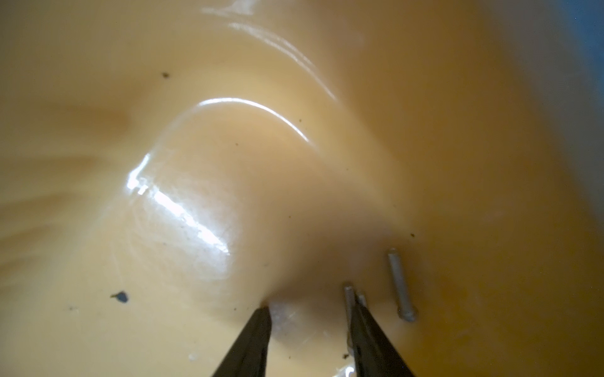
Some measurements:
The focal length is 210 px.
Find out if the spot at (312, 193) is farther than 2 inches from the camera yes
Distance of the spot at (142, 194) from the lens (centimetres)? approximately 8.0 centimetres
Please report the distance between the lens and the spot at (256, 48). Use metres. approximately 0.071 metres
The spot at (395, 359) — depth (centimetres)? approximately 6.4 centimetres
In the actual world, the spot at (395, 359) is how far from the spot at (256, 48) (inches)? approximately 4.1 inches
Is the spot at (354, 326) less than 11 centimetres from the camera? yes
